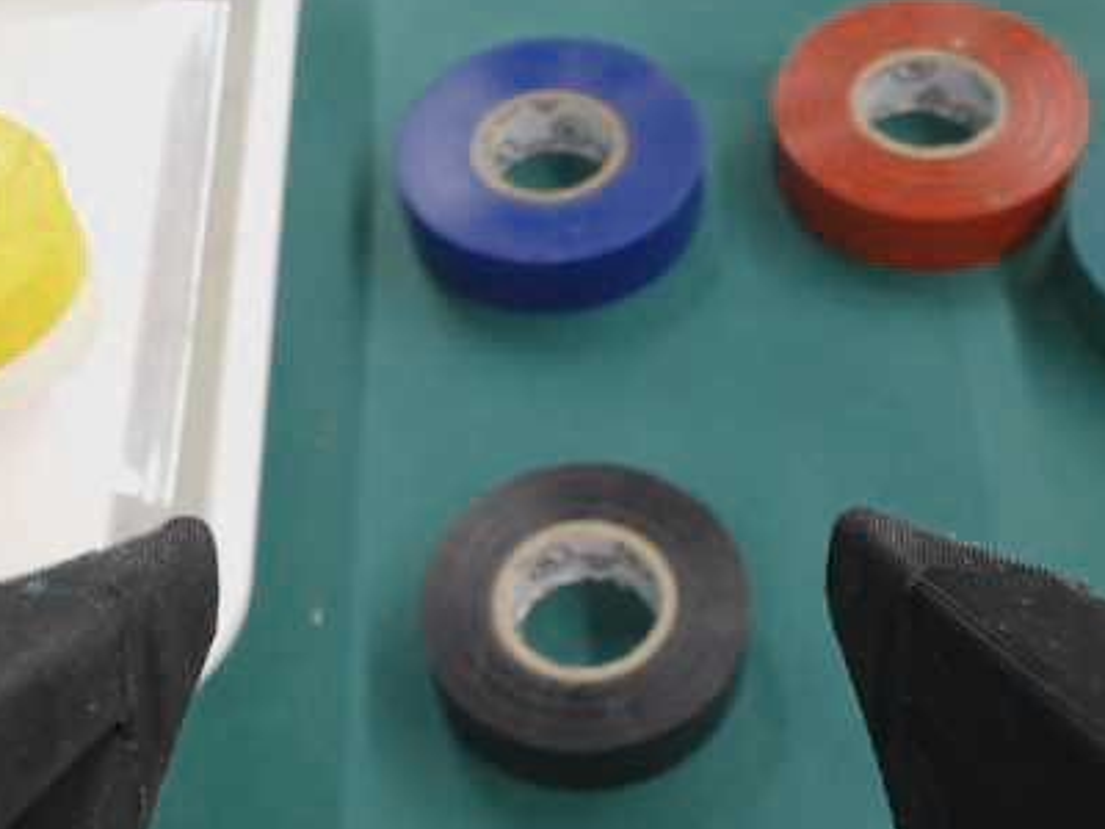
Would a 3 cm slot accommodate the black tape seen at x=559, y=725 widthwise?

No

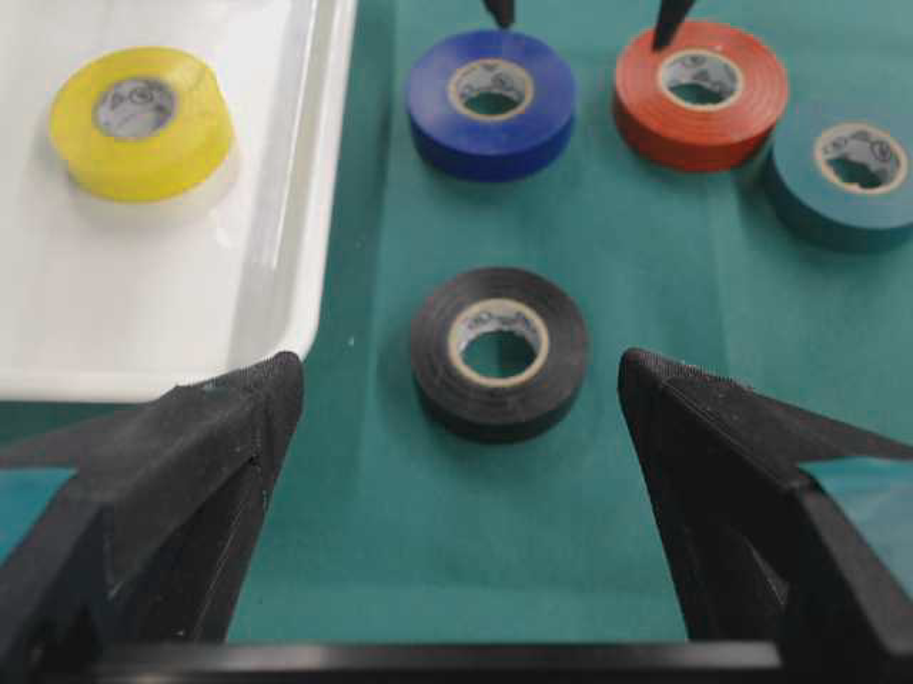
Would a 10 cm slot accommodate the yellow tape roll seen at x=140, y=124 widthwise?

Yes

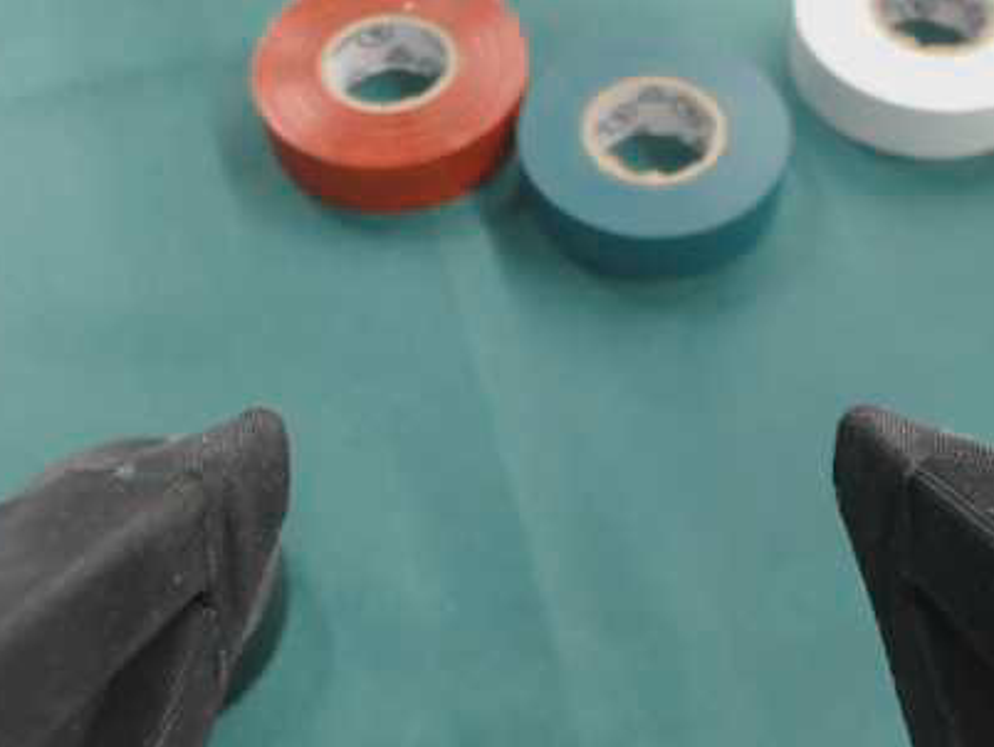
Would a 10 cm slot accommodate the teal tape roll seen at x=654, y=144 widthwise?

Yes

